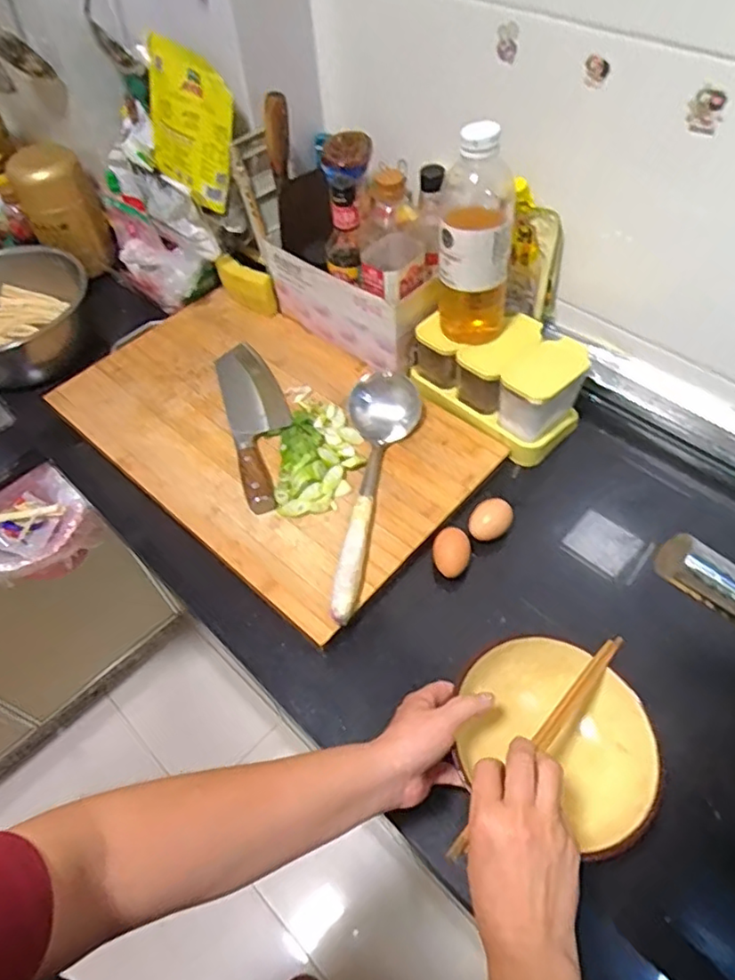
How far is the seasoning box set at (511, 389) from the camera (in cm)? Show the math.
Opposite edges: (410, 375), (587, 375)
Real size ≈ 22.7 cm
Size in pixels = 587 − 410 = 177 px
Focal length ≈ 610 px
Depth = focal length × real size ÷ size in pixels = 610 × 22.7 ÷ 177 = 78.2 cm
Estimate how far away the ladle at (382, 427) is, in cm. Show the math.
Opposite edges: (367, 375), (346, 624)
Real size ≈ 28.4 cm
Size in pixels = √((367 − 346)² + (624 − 375)²) = 250 px
Depth = focal length × real size ÷ size in pixels = 610 × 28.4 ÷ 250 = 69.3 cm
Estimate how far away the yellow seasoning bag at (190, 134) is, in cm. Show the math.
Opposite edges: (152, 32), (222, 214)
Real size ≈ 26.4 cm
Size in pixels = √((222 − 152)² + (214 − 32)²) = 195 px
Depth = focal length × real size ÷ size in pixels = 610 × 26.4 ÷ 195 = 82.6 cm
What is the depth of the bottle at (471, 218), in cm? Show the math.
Opposite edges: (480, 121), (472, 345)
Real size ≈ 25.5 cm
Size in pixels = √((480 − 472)² + (345 − 121)²) = 224 px
Depth = focal length × real size ÷ size in pixels = 610 × 25.5 ÷ 224 = 69.4 cm
